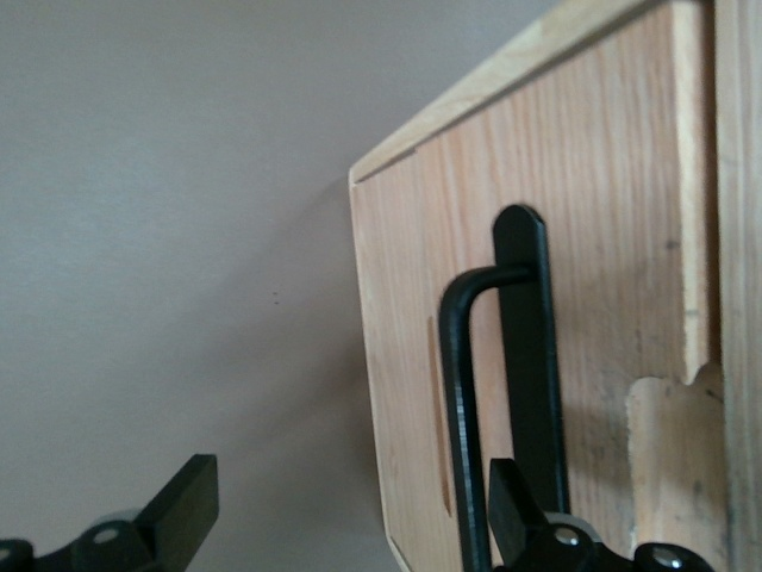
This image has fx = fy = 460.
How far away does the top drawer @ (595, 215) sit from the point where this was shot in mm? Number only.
131

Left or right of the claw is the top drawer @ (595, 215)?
right

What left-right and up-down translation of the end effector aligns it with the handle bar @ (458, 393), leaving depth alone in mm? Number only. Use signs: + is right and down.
+36, -22

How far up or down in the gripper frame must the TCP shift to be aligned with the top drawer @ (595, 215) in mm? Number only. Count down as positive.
-79

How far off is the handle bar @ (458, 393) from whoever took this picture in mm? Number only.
148

